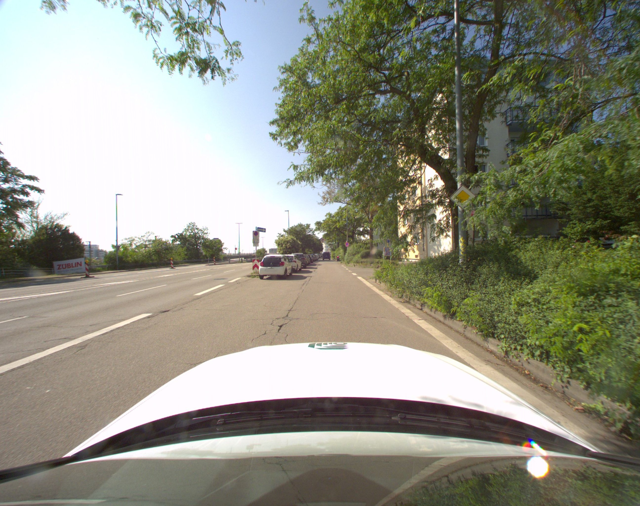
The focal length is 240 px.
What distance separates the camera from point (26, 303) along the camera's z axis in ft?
26.4

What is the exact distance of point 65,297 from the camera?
9052 mm

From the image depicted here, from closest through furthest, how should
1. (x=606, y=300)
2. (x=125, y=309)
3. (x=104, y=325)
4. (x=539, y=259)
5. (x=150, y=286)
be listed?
1. (x=606, y=300)
2. (x=539, y=259)
3. (x=104, y=325)
4. (x=125, y=309)
5. (x=150, y=286)

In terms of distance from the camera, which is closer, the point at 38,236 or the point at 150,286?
the point at 150,286

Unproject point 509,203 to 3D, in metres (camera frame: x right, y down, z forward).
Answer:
(2.62, -0.68, 3.39)

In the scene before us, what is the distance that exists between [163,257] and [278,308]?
1804 inches

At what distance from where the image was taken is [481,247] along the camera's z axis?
621 centimetres

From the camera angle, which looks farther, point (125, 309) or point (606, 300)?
point (125, 309)

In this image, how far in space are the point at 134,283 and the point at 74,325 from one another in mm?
9478

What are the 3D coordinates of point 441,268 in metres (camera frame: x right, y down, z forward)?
(3.12, 0.45, 6.36)

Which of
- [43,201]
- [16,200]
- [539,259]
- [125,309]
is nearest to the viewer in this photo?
[539,259]

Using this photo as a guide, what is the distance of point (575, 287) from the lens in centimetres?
277

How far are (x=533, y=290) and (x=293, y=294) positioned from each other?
7.10m

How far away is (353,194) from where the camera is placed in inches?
421

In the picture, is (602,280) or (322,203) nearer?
(602,280)

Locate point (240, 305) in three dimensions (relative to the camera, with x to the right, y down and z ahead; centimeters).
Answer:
(-250, 159, 714)

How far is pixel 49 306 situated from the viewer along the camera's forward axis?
7467 mm

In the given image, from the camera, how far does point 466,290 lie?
474cm

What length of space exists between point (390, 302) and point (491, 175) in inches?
194

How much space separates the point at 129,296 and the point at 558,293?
12049mm

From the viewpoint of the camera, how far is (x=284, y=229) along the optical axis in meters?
53.9

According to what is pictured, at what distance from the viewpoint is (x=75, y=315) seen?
247 inches

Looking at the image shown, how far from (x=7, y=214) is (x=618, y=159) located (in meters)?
35.7
